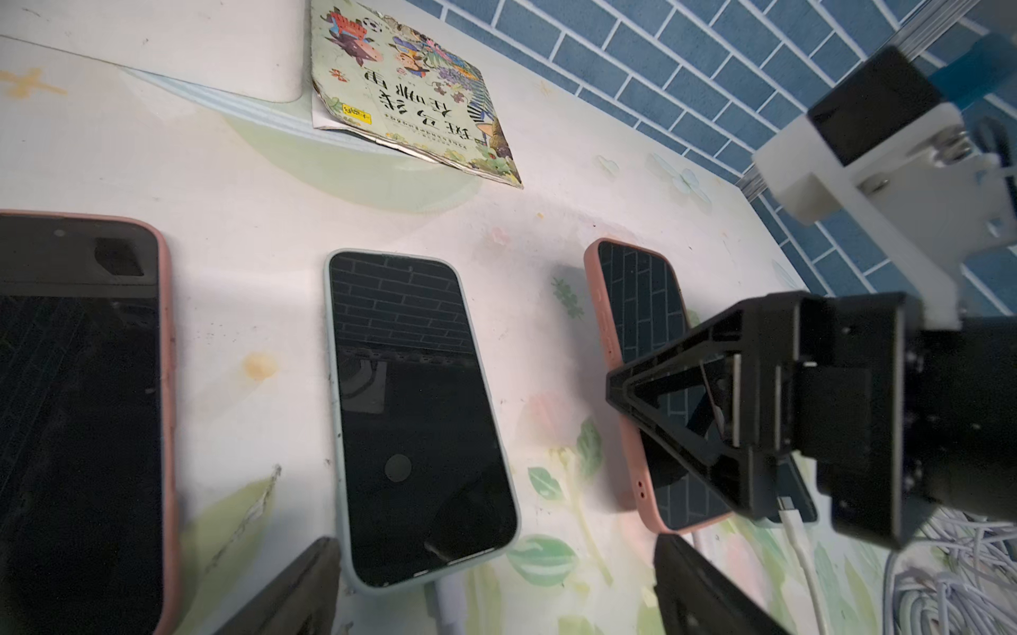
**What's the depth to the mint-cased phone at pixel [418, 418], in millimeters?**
160 mm

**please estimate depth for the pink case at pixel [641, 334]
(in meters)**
0.196 m

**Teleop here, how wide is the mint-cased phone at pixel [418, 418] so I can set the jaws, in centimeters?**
7.3 cm

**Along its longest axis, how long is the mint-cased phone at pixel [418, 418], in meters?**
0.146 m

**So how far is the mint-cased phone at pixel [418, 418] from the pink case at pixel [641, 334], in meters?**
0.126 m

